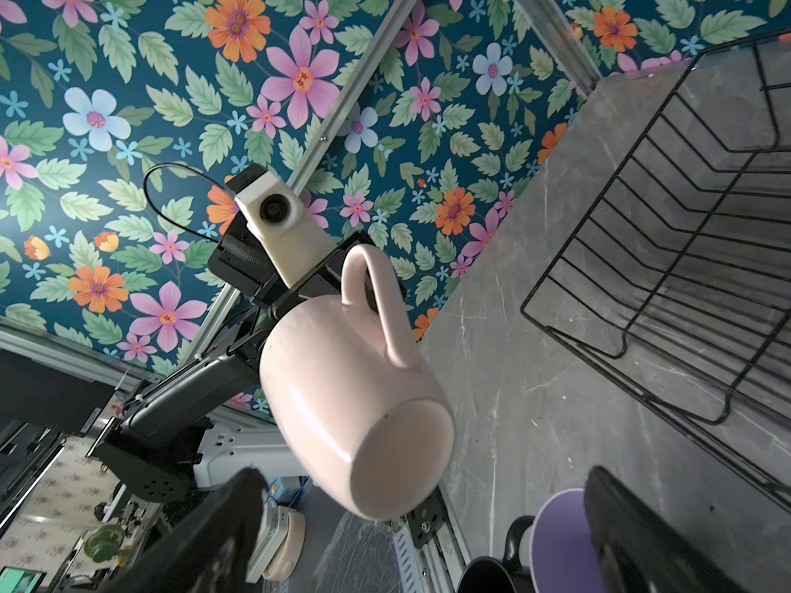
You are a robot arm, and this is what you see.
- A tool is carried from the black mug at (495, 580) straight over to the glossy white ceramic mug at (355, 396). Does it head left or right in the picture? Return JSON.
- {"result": "left"}
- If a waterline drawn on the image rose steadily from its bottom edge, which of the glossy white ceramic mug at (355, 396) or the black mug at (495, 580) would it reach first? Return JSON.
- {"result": "the black mug"}
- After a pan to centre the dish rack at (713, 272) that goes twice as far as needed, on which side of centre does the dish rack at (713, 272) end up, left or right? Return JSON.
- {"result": "left"}
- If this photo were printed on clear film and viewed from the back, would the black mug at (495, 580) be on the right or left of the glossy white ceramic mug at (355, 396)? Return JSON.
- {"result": "left"}
